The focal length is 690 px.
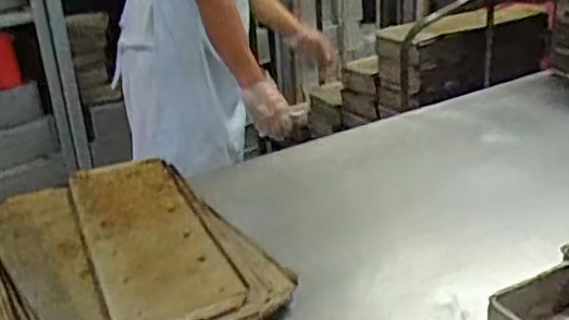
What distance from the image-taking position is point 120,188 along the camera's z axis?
1.131 m

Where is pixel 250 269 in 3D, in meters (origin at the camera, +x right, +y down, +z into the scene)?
(-0.045, 0.145, 0.917)

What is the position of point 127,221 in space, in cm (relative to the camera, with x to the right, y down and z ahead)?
(-23.4, 9.2, 103.7)

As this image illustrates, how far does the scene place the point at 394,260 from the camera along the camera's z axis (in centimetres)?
99.2

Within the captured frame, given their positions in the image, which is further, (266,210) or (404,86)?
(404,86)

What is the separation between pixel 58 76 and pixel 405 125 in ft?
3.825

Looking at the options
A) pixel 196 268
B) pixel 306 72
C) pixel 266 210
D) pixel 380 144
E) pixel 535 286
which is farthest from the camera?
pixel 306 72

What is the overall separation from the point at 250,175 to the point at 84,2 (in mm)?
1169

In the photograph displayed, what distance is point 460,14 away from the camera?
165.9cm

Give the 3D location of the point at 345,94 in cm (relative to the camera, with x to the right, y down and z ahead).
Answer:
(16.1, -17.4, 183.3)

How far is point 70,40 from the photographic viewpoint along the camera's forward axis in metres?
2.109

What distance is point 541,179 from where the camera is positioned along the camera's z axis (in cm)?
121.5

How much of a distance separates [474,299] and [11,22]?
1.672 meters

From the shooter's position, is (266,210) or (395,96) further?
(395,96)

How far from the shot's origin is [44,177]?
210.9cm

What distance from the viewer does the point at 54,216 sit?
1071mm

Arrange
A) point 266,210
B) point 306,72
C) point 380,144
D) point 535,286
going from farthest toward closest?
1. point 306,72
2. point 380,144
3. point 266,210
4. point 535,286

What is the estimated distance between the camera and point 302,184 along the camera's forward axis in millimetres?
1172

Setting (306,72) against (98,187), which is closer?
(98,187)

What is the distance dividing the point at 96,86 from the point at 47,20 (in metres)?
0.244

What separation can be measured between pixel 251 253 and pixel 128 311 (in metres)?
0.194

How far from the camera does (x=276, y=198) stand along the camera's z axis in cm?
114.1

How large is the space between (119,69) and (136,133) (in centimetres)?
20.9
